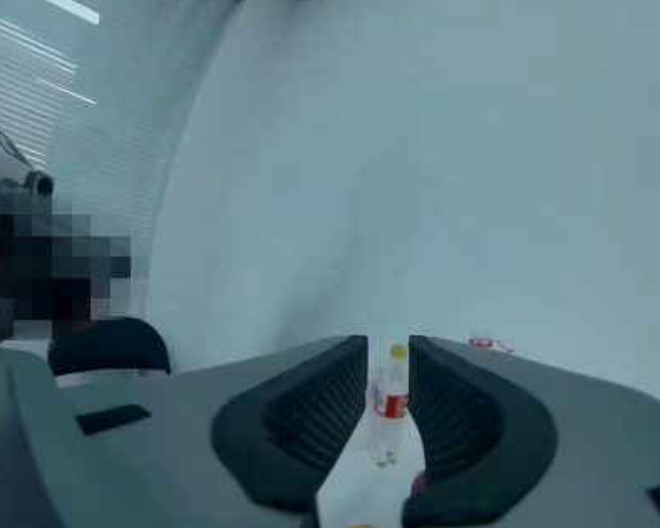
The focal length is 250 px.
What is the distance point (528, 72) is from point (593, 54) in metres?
0.17

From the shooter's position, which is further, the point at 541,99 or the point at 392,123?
the point at 392,123

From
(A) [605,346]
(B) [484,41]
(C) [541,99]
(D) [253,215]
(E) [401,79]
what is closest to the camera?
(A) [605,346]

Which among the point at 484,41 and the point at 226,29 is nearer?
the point at 484,41

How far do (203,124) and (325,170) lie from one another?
0.79 m

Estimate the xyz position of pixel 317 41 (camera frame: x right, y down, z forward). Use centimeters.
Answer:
(-11.2, -96.9, 87.3)

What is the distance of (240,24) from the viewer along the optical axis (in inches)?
39.82

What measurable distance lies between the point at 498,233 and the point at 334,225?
0.41m

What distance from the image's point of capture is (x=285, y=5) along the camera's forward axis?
112.5 centimetres

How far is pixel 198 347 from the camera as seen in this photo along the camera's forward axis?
3.774ft

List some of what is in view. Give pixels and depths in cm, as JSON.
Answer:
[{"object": "bottle", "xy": [391, 396], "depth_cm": 46.7}]

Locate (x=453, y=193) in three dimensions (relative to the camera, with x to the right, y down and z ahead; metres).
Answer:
(0.253, -0.142, 0.466)

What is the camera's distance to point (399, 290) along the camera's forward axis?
541 mm

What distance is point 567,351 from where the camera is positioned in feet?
1.03

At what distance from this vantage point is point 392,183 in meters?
0.57

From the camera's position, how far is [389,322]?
0.55 meters

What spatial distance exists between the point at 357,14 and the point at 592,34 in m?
0.88

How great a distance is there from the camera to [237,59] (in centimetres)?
107.7
